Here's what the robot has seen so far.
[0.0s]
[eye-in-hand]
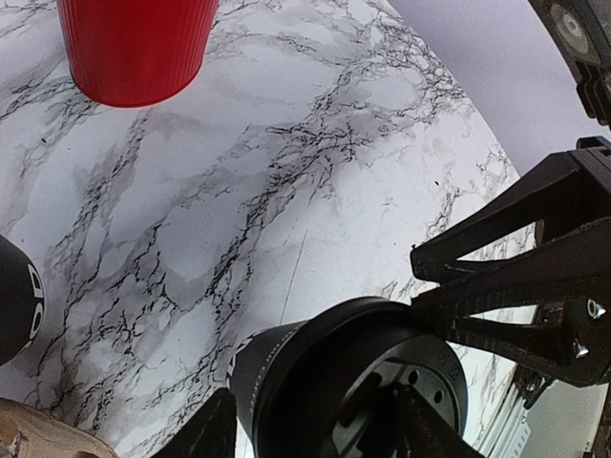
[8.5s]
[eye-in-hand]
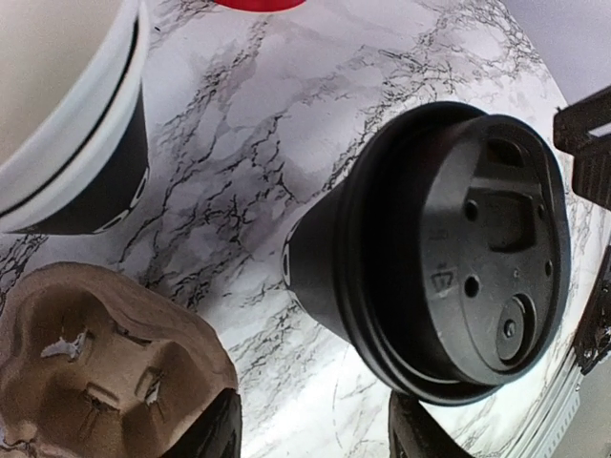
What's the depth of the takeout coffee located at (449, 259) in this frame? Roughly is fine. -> 62 mm
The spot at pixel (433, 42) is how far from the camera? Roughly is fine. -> 242 mm
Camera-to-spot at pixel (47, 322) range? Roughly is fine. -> 101 mm
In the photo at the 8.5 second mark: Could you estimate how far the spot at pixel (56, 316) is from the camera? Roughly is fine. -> 108 mm
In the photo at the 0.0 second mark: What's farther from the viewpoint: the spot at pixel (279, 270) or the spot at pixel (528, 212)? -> the spot at pixel (279, 270)
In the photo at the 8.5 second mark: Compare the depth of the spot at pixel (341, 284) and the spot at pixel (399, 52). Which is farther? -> the spot at pixel (399, 52)
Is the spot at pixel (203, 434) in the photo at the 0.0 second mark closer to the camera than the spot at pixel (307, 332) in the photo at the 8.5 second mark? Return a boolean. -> true
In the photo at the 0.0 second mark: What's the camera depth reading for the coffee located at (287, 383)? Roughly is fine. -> 85 mm
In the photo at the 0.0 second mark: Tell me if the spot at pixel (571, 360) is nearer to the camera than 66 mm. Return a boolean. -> false
